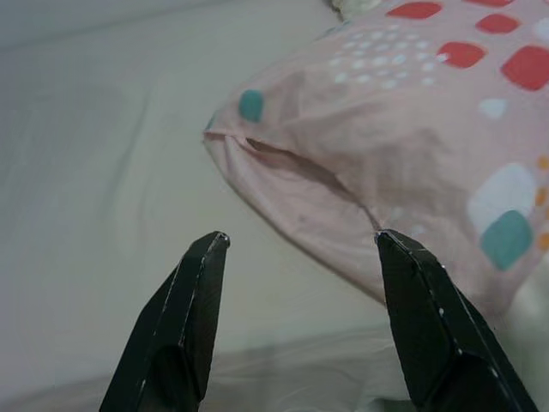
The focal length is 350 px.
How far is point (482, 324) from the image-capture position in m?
0.071

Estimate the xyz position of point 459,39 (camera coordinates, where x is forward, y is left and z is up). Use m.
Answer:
(0.391, -0.204, 0.187)

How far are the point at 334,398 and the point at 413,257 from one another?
41.4 cm

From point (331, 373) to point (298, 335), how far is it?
7.0cm

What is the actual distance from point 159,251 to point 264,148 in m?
0.191

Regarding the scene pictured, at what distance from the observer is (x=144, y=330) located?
6.9 cm

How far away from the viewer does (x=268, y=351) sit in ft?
1.210

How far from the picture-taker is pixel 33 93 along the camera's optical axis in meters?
0.781

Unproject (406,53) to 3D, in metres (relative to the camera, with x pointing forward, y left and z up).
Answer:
(0.388, -0.143, 0.171)

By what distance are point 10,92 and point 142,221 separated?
2.013ft

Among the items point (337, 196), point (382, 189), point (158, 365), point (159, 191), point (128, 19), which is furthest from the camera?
point (128, 19)

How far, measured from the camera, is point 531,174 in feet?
1.023

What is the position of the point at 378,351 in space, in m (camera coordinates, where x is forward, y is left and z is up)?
(0.375, -0.108, -0.157)

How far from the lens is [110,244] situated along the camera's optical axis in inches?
18.21

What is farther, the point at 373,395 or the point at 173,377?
the point at 373,395

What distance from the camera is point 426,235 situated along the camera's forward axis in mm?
331

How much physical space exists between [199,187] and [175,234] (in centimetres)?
7.7

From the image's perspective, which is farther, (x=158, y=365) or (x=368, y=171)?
(x=368, y=171)

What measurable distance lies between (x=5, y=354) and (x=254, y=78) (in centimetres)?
45.5

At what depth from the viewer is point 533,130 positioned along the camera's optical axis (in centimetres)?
32.6

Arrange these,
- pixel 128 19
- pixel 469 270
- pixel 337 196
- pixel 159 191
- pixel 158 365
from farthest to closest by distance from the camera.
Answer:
pixel 128 19 → pixel 159 191 → pixel 337 196 → pixel 469 270 → pixel 158 365

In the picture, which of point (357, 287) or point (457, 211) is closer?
point (457, 211)

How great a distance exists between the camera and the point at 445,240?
1.048ft
